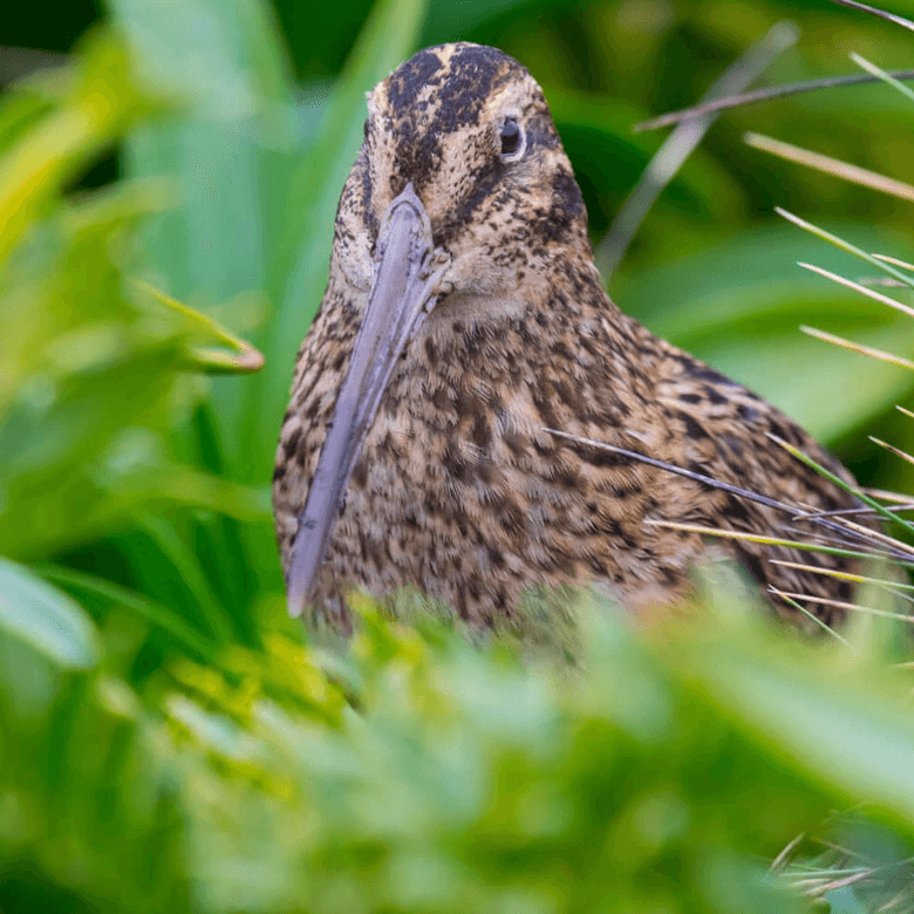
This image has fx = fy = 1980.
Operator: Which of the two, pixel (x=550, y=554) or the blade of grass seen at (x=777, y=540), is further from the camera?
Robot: pixel (x=550, y=554)
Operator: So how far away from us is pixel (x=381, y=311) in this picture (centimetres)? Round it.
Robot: 26 cm
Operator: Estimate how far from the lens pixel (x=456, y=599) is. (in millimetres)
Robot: 278 mm
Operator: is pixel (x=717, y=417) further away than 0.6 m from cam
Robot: no
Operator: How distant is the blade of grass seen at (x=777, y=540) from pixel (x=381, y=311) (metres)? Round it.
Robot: 0.06 m
